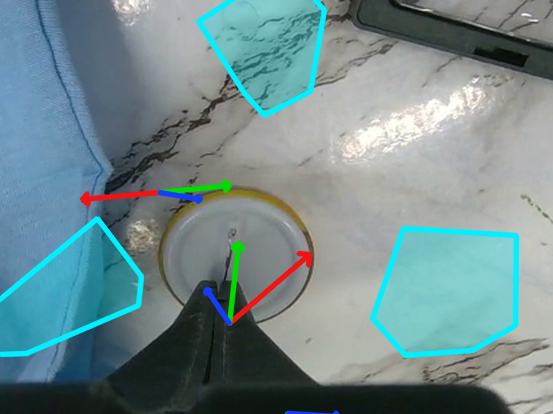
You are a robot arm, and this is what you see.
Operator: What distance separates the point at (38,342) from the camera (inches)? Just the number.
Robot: 5.8
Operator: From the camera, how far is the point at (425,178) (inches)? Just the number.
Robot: 5.6
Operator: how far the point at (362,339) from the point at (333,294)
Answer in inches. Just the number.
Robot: 0.8
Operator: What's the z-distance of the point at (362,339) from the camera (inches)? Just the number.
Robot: 6.4
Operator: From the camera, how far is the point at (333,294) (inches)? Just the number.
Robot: 6.1
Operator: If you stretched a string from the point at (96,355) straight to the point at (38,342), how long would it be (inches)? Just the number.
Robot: 0.8
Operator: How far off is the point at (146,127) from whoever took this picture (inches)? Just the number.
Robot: 5.2
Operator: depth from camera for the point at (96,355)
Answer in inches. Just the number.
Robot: 6.3
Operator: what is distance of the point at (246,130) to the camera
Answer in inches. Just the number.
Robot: 5.3
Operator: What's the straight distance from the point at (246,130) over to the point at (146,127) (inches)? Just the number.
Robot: 1.0
